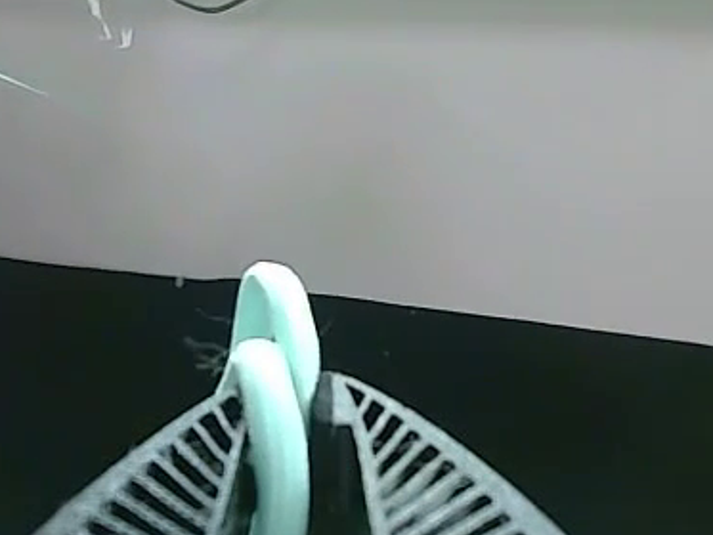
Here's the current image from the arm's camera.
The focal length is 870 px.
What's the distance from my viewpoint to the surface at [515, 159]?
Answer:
469 millimeters
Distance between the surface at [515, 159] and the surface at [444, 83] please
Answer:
59 millimeters
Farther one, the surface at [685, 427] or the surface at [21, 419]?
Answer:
the surface at [21, 419]
